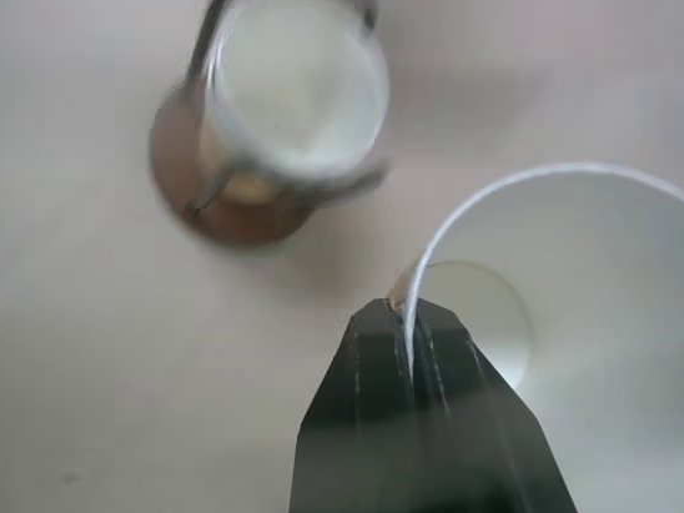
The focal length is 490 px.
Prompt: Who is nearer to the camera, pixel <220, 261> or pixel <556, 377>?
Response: pixel <556, 377>

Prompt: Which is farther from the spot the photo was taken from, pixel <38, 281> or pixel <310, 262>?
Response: pixel <310, 262>

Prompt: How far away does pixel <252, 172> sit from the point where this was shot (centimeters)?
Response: 21.6 centimetres

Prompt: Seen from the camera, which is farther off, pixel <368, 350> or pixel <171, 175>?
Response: pixel <171, 175>

